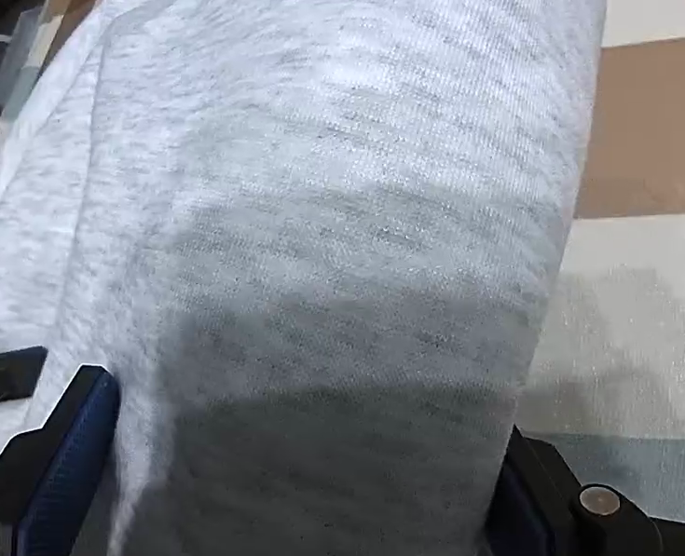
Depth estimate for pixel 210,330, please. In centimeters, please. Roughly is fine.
9
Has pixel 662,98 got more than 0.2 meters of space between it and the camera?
No
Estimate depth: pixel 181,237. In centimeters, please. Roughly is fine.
10
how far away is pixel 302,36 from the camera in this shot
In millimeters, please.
101
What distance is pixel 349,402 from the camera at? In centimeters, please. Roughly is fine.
9
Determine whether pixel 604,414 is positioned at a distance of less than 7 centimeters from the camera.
No
